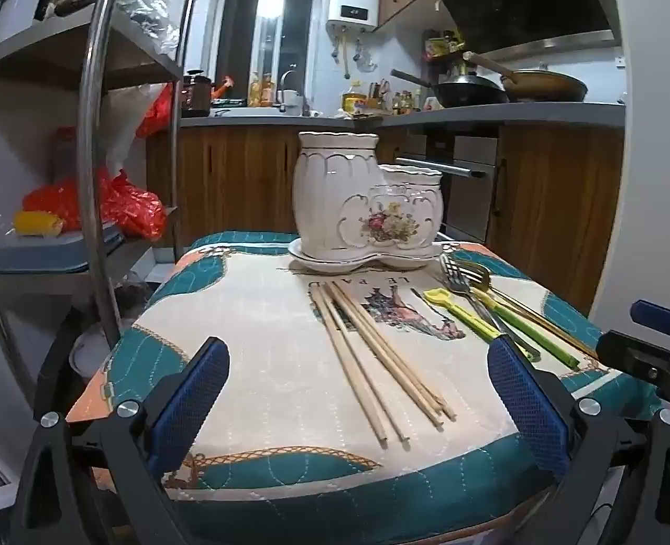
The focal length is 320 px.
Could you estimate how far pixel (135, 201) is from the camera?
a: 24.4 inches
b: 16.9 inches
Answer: a
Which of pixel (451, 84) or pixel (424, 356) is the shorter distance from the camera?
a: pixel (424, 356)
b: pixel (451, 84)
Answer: a
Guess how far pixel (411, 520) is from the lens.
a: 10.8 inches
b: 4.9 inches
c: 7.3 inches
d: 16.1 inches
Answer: b
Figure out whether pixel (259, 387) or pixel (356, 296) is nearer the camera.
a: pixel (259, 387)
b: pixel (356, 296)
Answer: a
